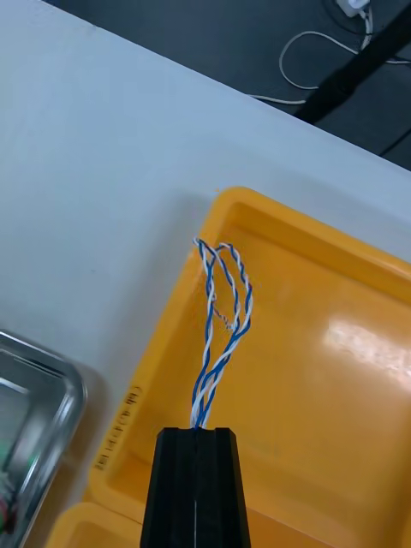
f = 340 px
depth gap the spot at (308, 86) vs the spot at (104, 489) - 88cm.
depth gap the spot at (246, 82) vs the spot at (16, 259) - 78cm.
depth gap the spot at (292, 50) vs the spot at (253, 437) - 81cm.
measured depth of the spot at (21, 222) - 37cm.
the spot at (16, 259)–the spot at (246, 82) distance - 108cm.
